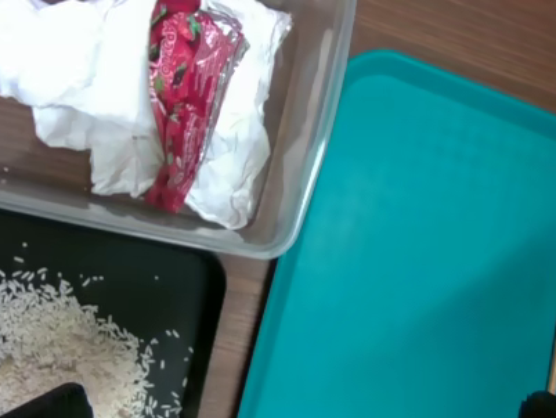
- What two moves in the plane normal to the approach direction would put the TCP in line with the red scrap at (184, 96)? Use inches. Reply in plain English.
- 3 in left and 1 in up in the gripper frame.
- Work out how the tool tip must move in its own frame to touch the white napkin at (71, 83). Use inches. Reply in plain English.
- 6 in left, 2 in up and 9 in forward from the fingertips.
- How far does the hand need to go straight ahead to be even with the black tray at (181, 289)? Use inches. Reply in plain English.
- About 8 in.
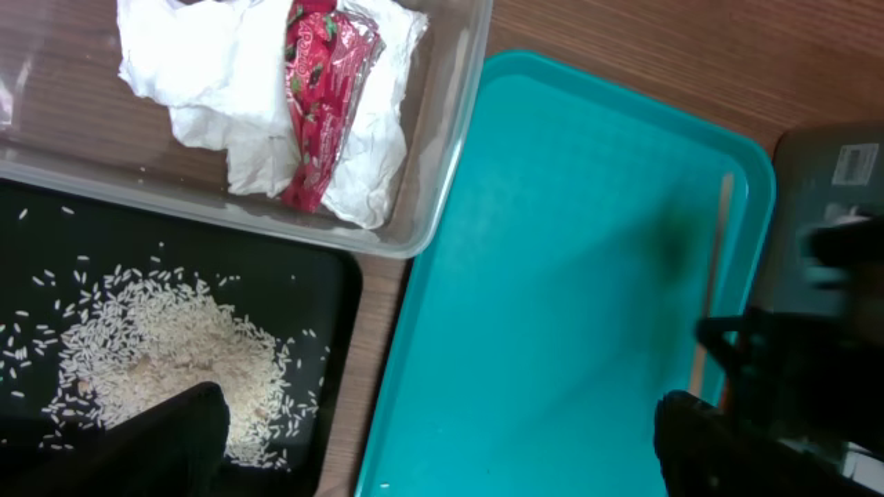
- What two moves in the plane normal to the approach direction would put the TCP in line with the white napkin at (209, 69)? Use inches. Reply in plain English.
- 6 in left and 2 in up in the gripper frame.
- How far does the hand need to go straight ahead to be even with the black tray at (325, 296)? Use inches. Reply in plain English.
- About 8 in.
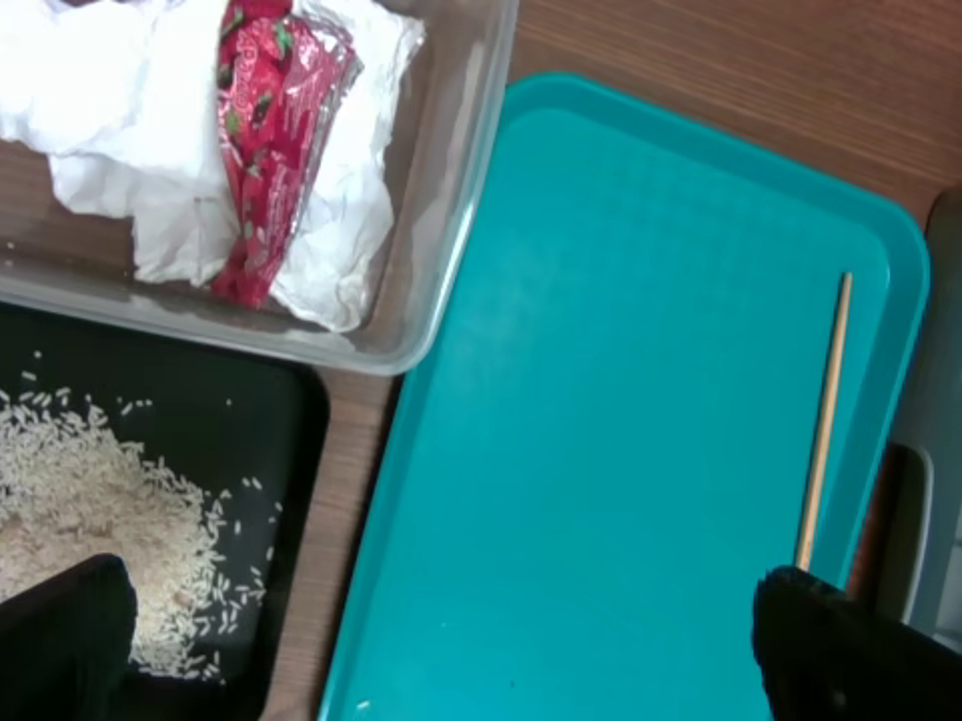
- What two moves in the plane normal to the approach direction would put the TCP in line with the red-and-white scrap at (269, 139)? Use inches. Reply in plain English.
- 3 in left and 1 in up in the gripper frame.
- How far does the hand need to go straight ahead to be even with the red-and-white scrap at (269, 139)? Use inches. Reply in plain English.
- About 9 in.
